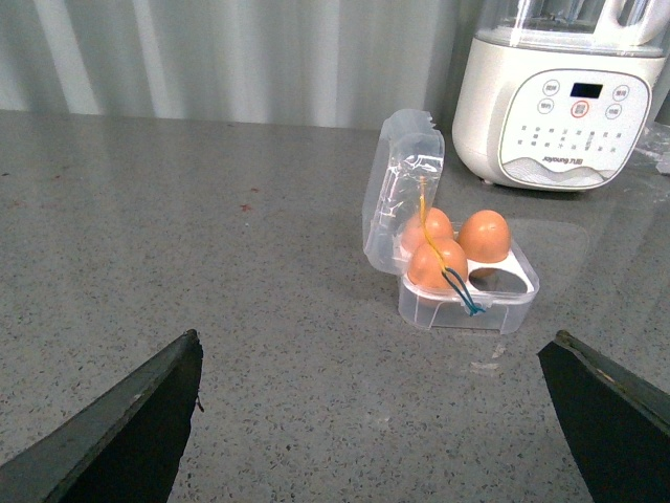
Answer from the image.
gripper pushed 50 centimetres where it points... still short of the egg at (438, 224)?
nope
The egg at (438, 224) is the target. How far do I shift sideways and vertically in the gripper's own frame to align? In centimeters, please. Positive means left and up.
(-7.2, -7.1)
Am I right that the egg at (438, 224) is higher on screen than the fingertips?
yep
